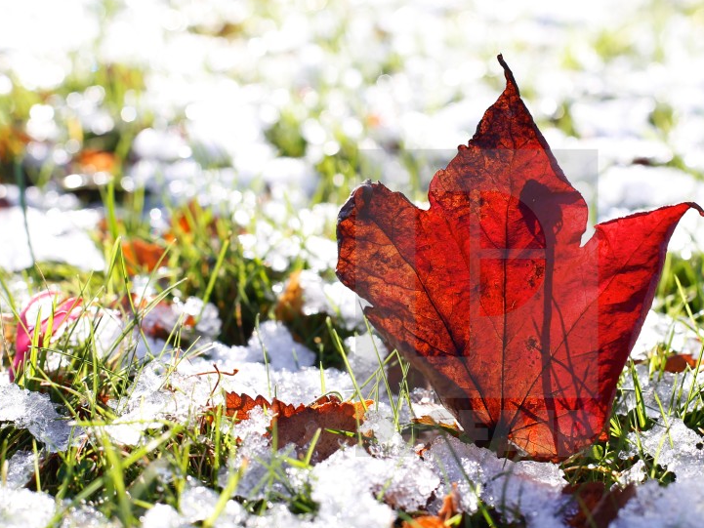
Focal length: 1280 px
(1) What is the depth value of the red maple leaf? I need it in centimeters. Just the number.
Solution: 30.7
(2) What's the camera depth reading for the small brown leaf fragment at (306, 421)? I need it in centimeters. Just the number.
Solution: 32.5
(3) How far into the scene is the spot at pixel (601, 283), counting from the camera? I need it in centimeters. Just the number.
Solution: 30.2
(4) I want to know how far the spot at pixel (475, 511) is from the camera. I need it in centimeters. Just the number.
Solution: 30.9
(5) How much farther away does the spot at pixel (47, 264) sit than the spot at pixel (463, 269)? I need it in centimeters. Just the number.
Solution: 11.4
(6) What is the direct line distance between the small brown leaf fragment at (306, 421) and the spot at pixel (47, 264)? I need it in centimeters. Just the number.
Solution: 14.1
